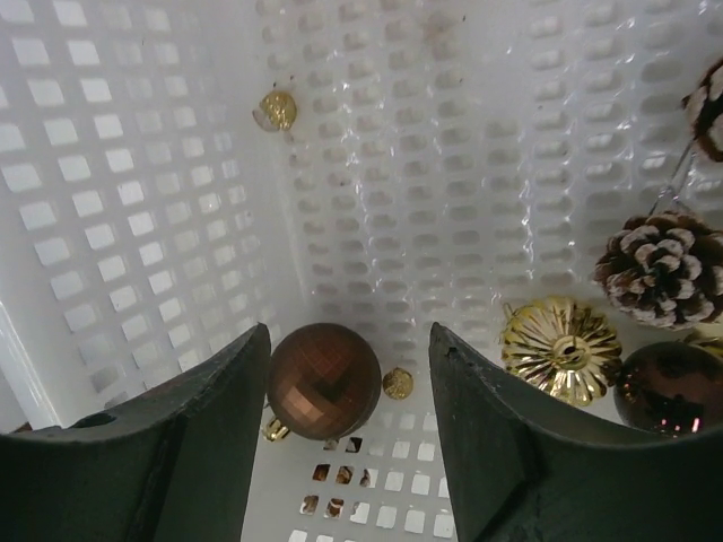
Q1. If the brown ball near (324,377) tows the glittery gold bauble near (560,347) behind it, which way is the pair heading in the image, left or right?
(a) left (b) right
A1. a

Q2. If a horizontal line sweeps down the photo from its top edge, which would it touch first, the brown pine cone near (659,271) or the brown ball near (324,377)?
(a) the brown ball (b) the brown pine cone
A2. b

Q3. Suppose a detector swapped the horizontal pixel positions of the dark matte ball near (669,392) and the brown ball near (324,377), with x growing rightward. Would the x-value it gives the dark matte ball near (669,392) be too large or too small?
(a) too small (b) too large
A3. a

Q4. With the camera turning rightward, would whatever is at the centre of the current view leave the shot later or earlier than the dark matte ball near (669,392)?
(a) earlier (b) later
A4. a

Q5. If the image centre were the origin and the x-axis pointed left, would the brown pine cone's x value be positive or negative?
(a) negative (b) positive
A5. a

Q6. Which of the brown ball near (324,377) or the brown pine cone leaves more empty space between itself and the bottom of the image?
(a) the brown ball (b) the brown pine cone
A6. b

